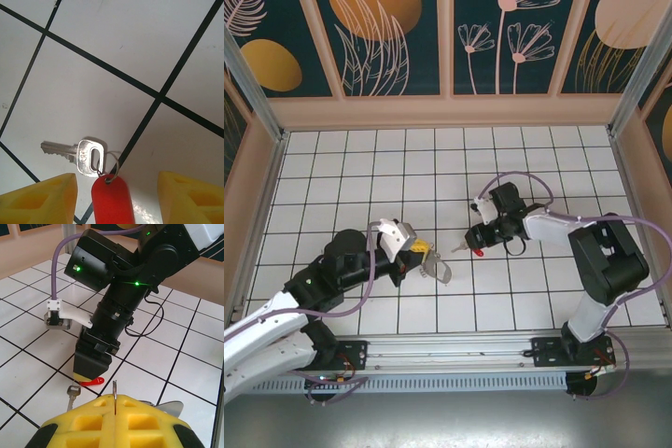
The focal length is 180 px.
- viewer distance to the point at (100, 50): 4.8 inches.
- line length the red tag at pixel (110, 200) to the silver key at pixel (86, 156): 1.2 inches.
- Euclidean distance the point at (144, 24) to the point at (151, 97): 1.7 inches.
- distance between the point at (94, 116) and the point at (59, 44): 2.3 inches.
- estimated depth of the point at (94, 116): 4.8 inches.
